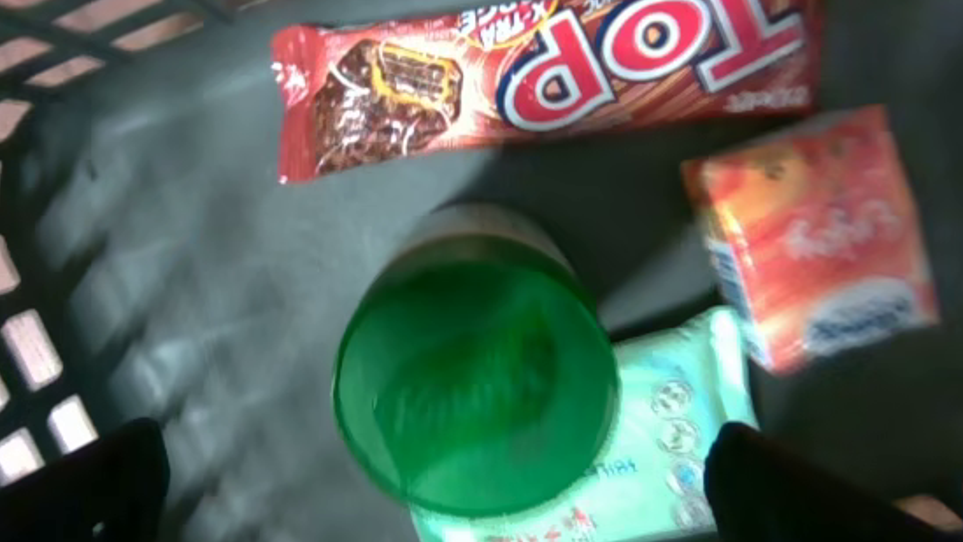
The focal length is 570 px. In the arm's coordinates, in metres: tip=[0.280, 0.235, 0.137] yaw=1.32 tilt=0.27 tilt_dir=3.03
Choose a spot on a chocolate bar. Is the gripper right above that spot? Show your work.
Chocolate bar: pixel (551, 67)
Where the gripper would land: (433, 378)
Offset right in the picture ≈ 0.034 m
Offset up in the picture ≈ 0.075 m
Picture right, in the arm's axes = (cos(yaw), sin(yaw)) = (cos(1.32), sin(1.32)) = (0.248, 0.969)
Picture up, in the arm's axes = (-sin(yaw), cos(yaw)) = (-0.969, 0.248)
Move = offset right * picture right + offset up * picture up = 0.034 * (0.248, 0.969) + 0.075 * (-0.969, 0.248) = (-0.064, 0.052) m
New position = tip + move = (0.280, 0.235) + (-0.064, 0.052) = (0.216, 0.287) m
Distance to move = sqrt((-0.064)^2 + 0.052^2) = 0.082 m
Lined up (within 0.02 m)? 0.082 >= 0.02, so no
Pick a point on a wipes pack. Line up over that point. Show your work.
Wipes pack: pixel (674, 409)
Where the gripper would land: (433, 378)
Offset right in the picture ≈ 0.078 m
Offset up in the picture ≈ -0.036 m
Picture right, in the arm's axes = (cos(yaw), sin(yaw)) = (cos(1.32), sin(1.32)) = (0.248, 0.969)
Picture up, in the arm's axes = (-sin(yaw), cos(yaw)) = (-0.969, 0.248)
Move = offset right * picture right + offset up * picture up = 0.078 * (0.248, 0.969) + (-0.036) * (-0.969, 0.248) = (0.054, 0.067) m
New position = tip + move = (0.280, 0.235) + (0.054, 0.067) = (0.334, 0.302) m
Distance to move = sqrt(0.054^2 + 0.067^2) = 0.086 m
Lined up already (within 0.02 m)? 0.086 >= 0.02, so no
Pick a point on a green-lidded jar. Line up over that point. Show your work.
Green-lidded jar: pixel (472, 383)
Where the gripper would land: (433, 378)
Offset right in the picture ≈ 0.009 m
Offset up in the picture ≈ -0.002 m
Picture right, in the arm's axes = (cos(yaw), sin(yaw)) = (cos(1.32), sin(1.32)) = (0.248, 0.969)
Picture up, in the arm's axes = (-sin(yaw), cos(yaw)) = (-0.969, 0.248)
Move = offset right * picture right + offset up * picture up = 0.009 * (0.248, 0.969) + (-0.002) * (-0.969, 0.248) = (0.004, 0.008) m
New position = tip + move = (0.280, 0.235) + (0.004, 0.008) = (0.284, 0.243) m
Distance to move = sqrt(0.004^2 + 0.008^2) = 0.009 m
Lined up already (within 0.02 m)? 0.009 < 0.02, so yes
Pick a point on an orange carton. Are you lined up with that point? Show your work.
Orange carton: pixel (814, 234)
Where the gripper would land: (433, 378)
Offset right in the picture ≈ 0.112 m
Offset up in the picture ≈ 0.026 m
Picture right, in the arm's axes = (cos(yaw), sin(yaw)) = (cos(1.32), sin(1.32)) = (0.248, 0.969)
Picture up, in the arm's axes = (-sin(yaw), cos(yaw)) = (-0.969, 0.248)
Move = offset right * picture right + offset up * picture up = 0.112 * (0.248, 0.969) + 0.026 * (-0.969, 0.248) = (0.003, 0.115) m
New position = tip + move = (0.280, 0.235) + (0.003, 0.115) = (0.283, 0.350) m
Distance to move = sqrt(0.003^2 + 0.115^2) = 0.115 m
Lined up (within 0.02 m)? 0.115 >= 0.02, so no
